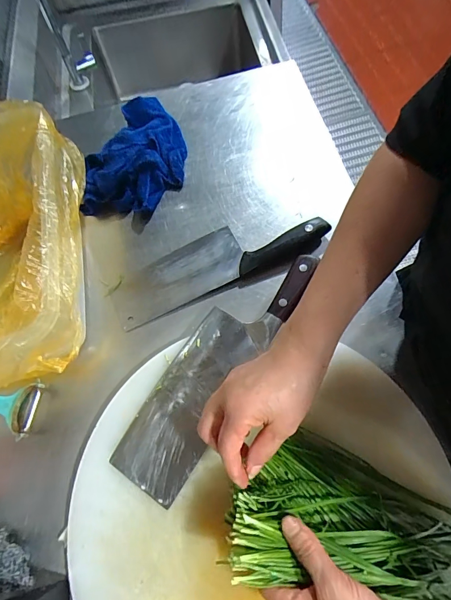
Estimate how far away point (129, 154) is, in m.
0.504
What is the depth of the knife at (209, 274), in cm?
46.2
